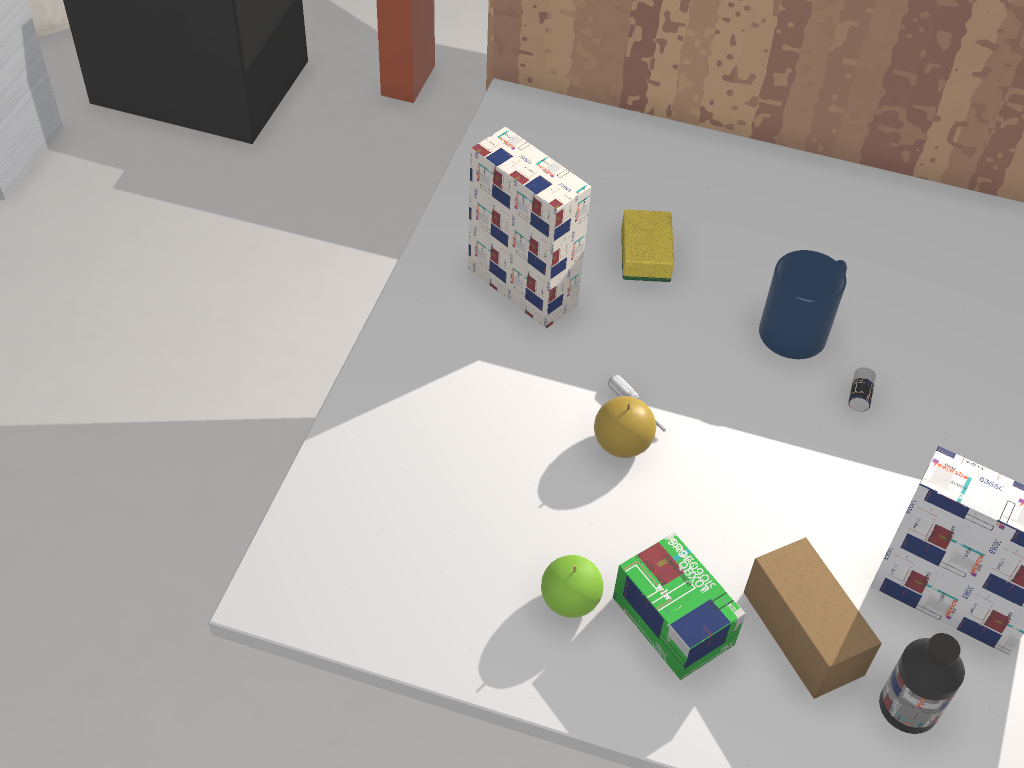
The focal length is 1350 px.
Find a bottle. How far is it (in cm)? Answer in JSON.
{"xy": [922, 683], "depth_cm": 130.2}
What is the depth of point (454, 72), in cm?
333.6
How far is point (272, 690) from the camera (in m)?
2.282
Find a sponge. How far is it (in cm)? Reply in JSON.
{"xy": [647, 245], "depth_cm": 174.4}
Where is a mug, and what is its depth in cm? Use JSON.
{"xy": [799, 317], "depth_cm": 162.1}
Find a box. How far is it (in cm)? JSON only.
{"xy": [678, 605], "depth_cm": 137.4}
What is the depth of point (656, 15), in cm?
183.3
